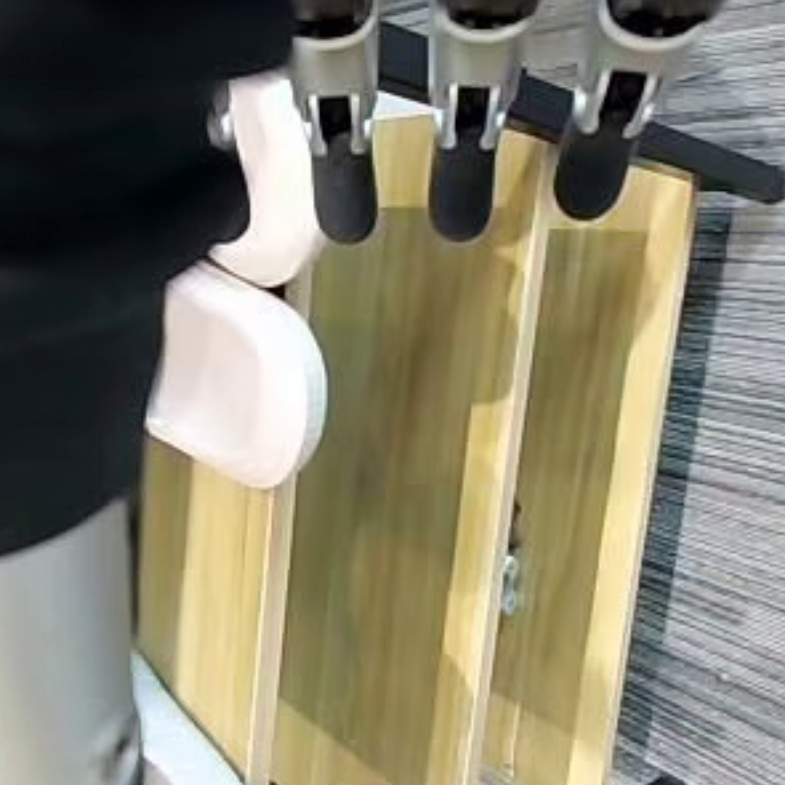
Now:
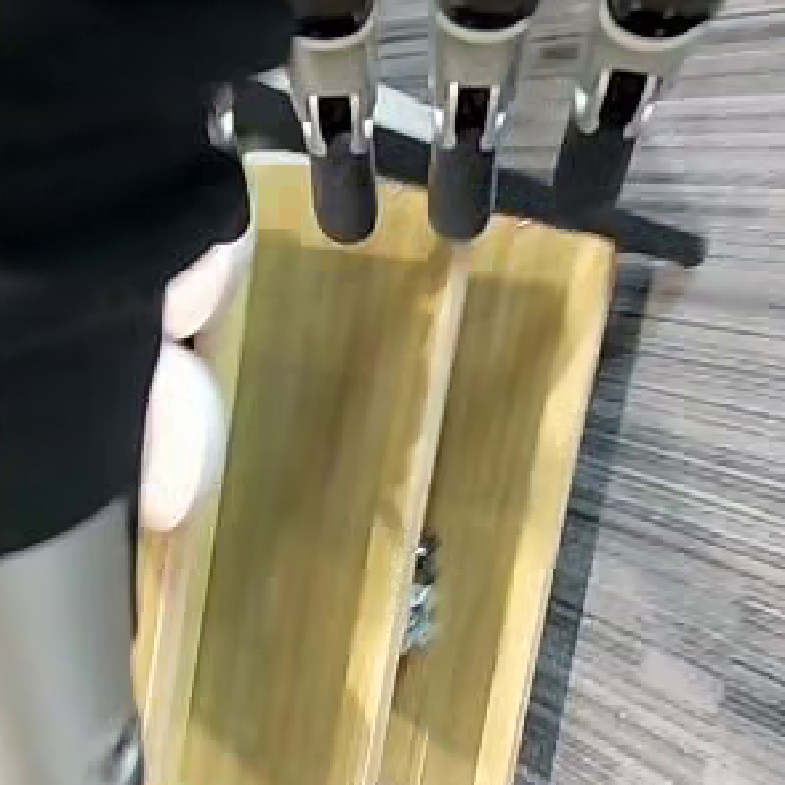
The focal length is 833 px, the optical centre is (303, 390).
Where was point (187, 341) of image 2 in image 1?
[278, 290]
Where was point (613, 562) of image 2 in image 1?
[706, 520]
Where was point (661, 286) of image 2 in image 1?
[742, 226]
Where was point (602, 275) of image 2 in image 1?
[683, 216]
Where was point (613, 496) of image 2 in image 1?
[702, 451]
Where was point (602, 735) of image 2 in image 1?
[703, 699]
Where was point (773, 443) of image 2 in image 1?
out of view
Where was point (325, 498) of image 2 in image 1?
[408, 464]
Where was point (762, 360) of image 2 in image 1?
out of view
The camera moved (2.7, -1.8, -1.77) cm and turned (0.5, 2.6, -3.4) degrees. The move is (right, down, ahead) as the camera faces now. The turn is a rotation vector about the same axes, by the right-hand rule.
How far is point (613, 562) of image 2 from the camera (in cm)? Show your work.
Match in image 1: (706, 520)
Lens distortion: small
With the camera's turn undone = (706, 520) rotated by (-0.5, -2.6, 3.4) degrees = (653, 547)
Parallax in x = 653 - 613 = 40 px
Pixels from centre = 653 - 303 = 350 px
Depth = (focal length * move right - pixels from centre * move ahead) / parallax = (833 * 2.7 - 350 * (-1.77)) / 40 = (2249.1 - (-619.5)) / 40 = 2868.6 / 40 = 71.7 cm
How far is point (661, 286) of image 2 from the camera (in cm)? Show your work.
Match in image 1: (742, 226)
Lens distortion: small
With the camera's turn undone = (742, 226) rotated by (-0.5, -2.6, 3.4) degrees = (703, 262)
Parallax in x = 703 - 661 = 42 px
Pixels from centre = 703 - 303 = 400 px
Depth = (focal length * move right - pixels from centre * move ahead) / parallax = (833 * 2.7 - 400 * (-1.77)) / 42 = (2249.1 - (-708)) / 42 = 2957.1 / 42 = 70.4 cm
